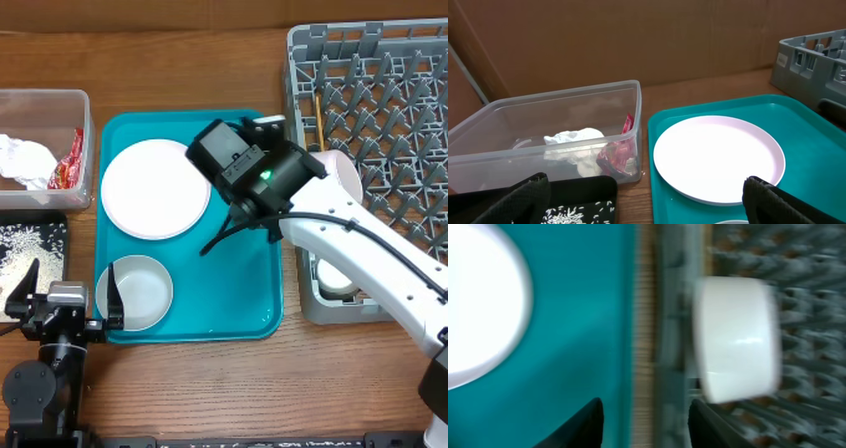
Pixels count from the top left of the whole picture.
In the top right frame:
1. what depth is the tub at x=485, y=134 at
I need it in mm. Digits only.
382
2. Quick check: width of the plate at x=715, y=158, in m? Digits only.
0.180
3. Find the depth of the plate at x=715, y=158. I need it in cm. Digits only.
31.6
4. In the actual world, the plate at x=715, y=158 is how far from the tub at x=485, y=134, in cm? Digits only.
42.2
